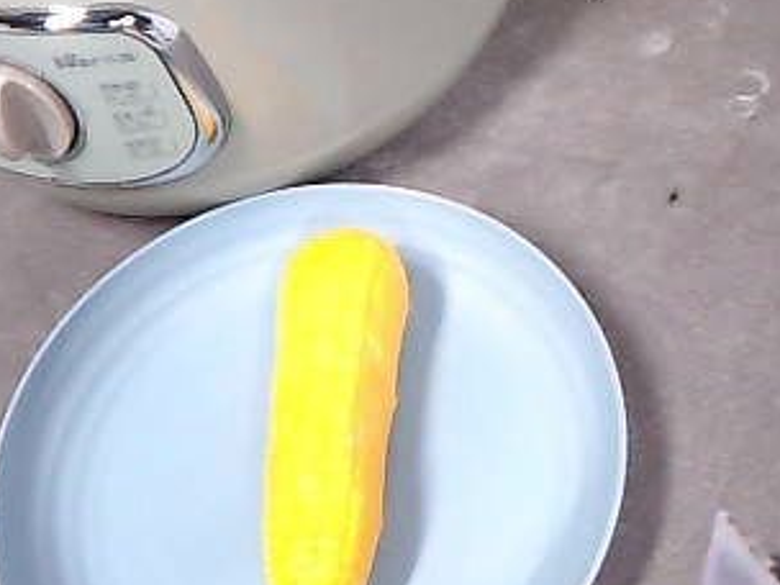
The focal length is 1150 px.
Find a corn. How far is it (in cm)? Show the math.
Location: (345, 298)
Opposite edges: (269, 422), (389, 437)
Apparent span = √((389 − 269)² + (437 − 422)²) = 121 px
Actual span ≈ 3.7 cm
Distance from the camera = focal length × actual span / apparent span = 1150 × 3.7 / 121 = 35.2 cm
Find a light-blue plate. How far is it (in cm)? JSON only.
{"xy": [129, 447], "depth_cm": 39.6}
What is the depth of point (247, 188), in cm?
41.1
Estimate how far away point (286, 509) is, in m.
0.337
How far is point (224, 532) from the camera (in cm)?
37.1
